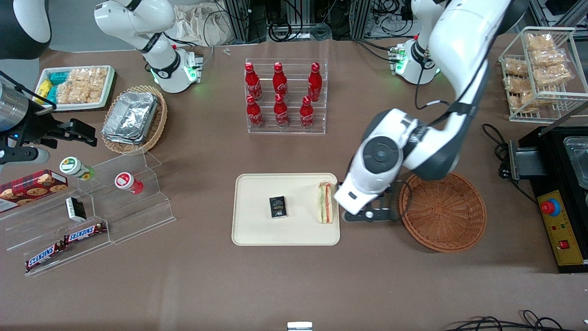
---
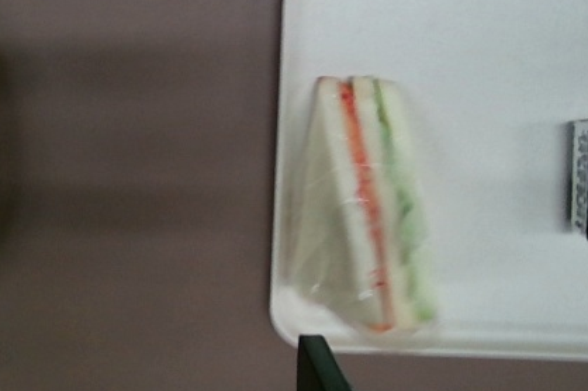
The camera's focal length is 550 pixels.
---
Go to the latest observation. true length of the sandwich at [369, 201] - 14.8 centimetres
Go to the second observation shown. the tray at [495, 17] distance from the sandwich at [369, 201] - 14.2 centimetres
